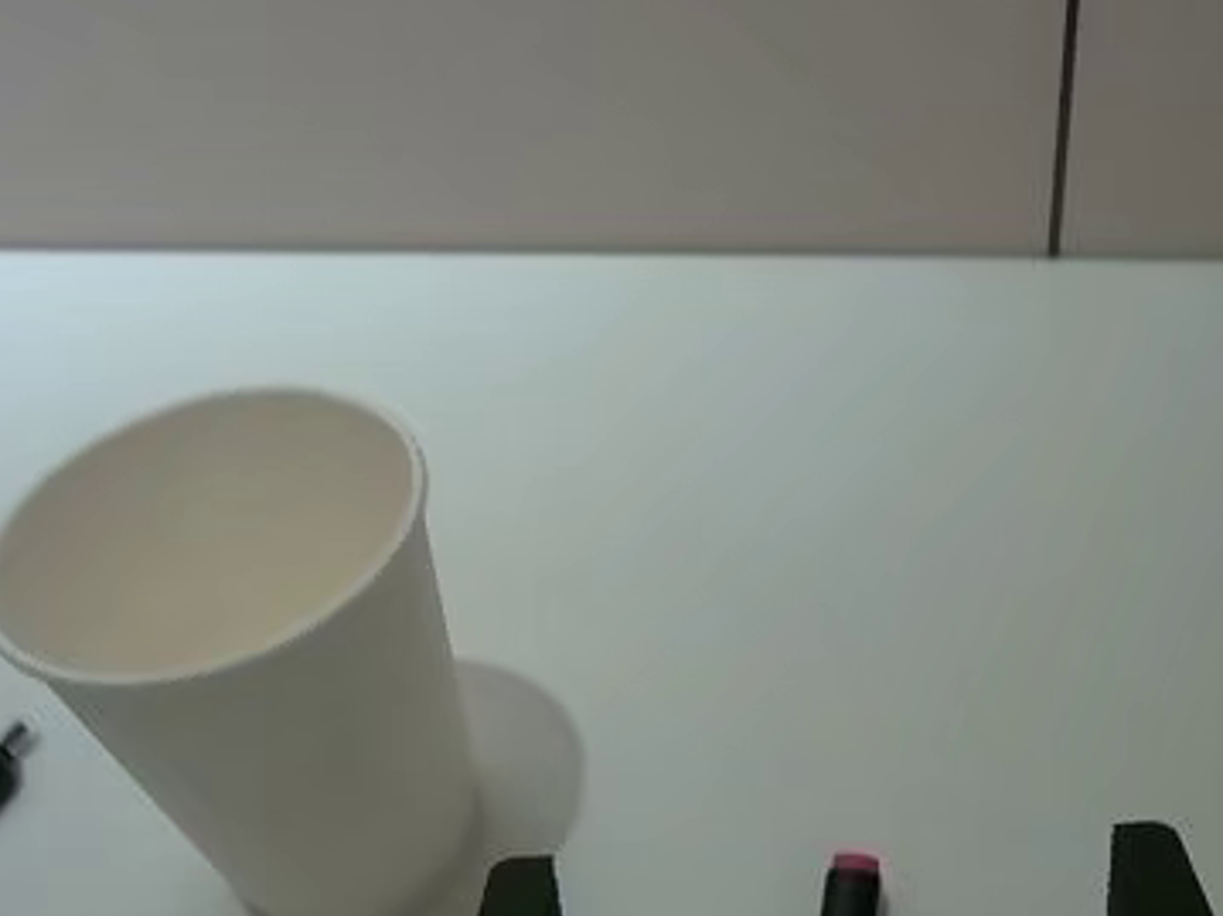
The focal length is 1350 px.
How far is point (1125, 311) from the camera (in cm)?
49.5
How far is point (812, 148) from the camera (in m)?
0.510
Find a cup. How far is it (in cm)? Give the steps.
Pixel: (216, 587)
Endpoints: (104, 440), (472, 813)
Span in the image = √((472 - 104)² + (813 - 440)²) = 524 px
Actual span ≈ 12.5 cm
Depth = focal length · actual span / span in the image = 1350 · 12.5 / 524 = 32.2 cm
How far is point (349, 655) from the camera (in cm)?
26.1
